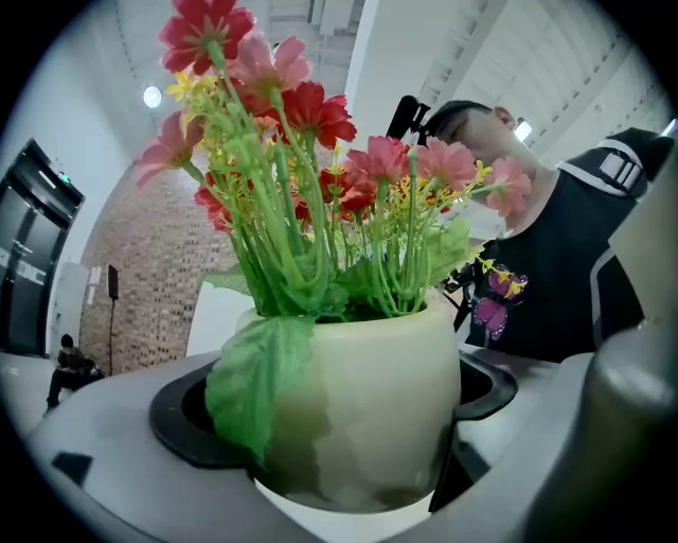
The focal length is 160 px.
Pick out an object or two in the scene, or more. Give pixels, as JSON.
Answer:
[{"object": "pot", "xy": [360, 408]}]

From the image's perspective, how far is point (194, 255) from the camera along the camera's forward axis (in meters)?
1.47
